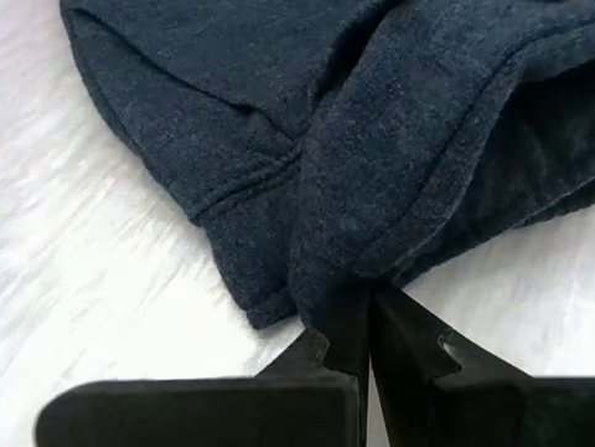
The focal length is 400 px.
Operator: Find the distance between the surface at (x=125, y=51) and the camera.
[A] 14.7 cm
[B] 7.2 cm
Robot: [A] 14.7 cm
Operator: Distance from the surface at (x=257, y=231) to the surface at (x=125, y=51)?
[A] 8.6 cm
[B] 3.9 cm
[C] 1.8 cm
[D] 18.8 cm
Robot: [A] 8.6 cm
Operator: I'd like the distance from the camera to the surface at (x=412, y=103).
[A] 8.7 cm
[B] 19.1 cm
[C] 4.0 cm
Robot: [A] 8.7 cm
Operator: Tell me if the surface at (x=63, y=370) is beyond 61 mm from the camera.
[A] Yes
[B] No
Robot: [A] Yes
